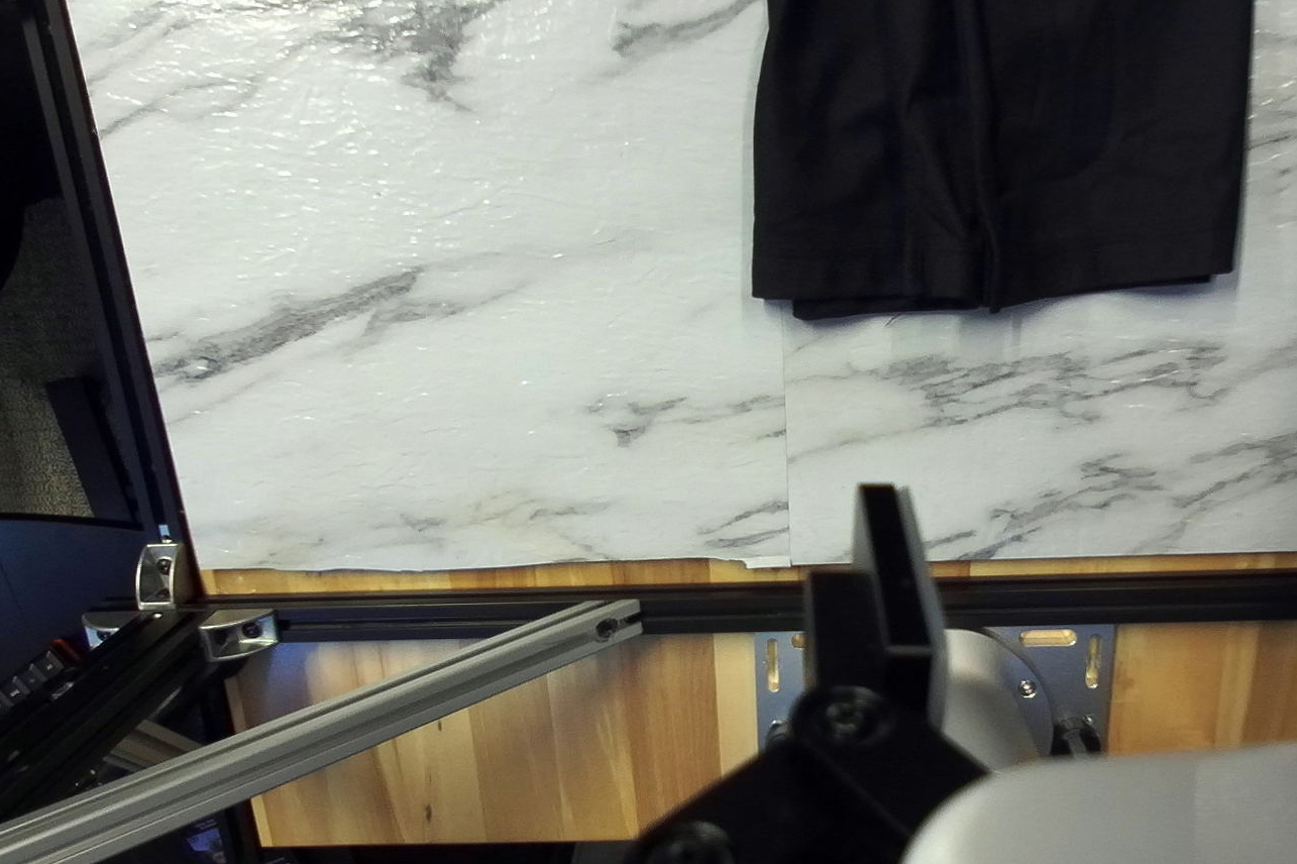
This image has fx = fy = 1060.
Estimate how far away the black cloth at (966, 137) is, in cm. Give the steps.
True size ≈ 21.0 cm
Endpoints: (755, 137), (1245, 137)
Size in pixels = 1245 - 755 = 490 px
Distance from the camera = focal length × true size / size in pixels = 1060 × 21.0 / 490 = 45.4 cm
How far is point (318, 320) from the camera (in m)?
0.51
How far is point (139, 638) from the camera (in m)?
0.52
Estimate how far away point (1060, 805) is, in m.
0.08
